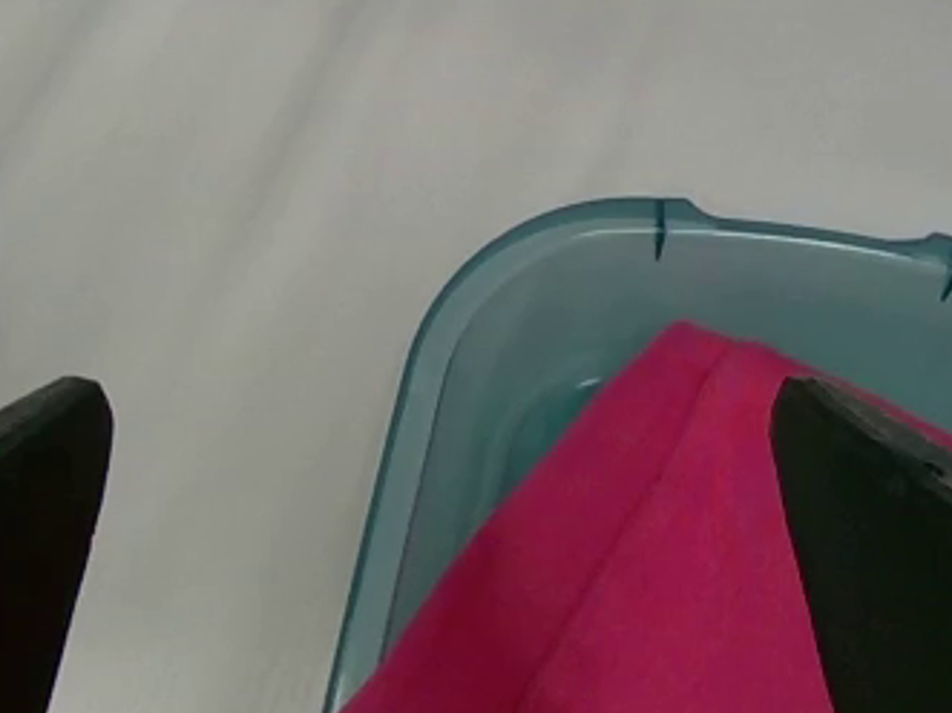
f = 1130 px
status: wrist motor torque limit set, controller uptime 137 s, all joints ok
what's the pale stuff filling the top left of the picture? a plain off-white surface with soft shadows
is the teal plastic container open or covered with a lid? it's open, with no lid on the part in view.
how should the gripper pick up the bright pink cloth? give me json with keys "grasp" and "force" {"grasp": "pinch a raised edge or corner of the fabric", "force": "gentle but firm enough that it doesn't slip"}
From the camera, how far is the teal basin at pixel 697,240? 383mm
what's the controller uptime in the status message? the controller uptime is 137 s.
